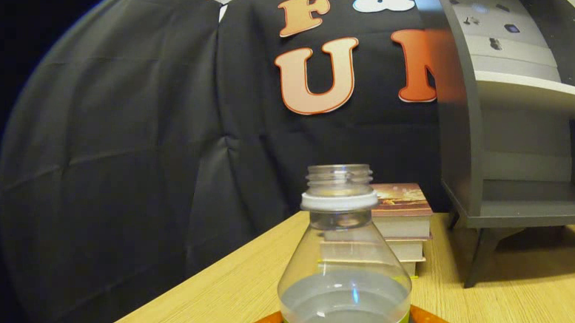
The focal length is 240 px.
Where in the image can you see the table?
(540, 310)

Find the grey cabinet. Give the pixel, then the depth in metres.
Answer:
(540,210), 0.176 metres

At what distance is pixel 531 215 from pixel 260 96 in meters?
0.95

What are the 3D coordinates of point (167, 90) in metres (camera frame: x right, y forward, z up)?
(-0.467, 0.779, 0.318)

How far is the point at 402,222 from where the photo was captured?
326 millimetres

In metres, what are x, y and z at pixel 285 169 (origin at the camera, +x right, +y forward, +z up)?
(-0.009, 0.920, -0.035)

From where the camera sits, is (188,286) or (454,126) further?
(188,286)

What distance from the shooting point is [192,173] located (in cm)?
84.2

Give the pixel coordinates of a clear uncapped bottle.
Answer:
(345, 302)

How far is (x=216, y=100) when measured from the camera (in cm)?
97.6

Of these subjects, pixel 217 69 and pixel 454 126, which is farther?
pixel 217 69

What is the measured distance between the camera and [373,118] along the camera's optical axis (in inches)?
27.95

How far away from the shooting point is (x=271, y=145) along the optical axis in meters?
0.94

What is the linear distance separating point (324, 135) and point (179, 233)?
641 mm

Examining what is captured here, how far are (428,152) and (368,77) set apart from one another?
335 millimetres

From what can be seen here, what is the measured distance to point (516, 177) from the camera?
1.170ft

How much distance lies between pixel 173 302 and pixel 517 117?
84.5cm

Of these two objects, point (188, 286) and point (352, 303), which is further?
point (188, 286)

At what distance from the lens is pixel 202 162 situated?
88.9 centimetres

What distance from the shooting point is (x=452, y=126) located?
0.32 meters
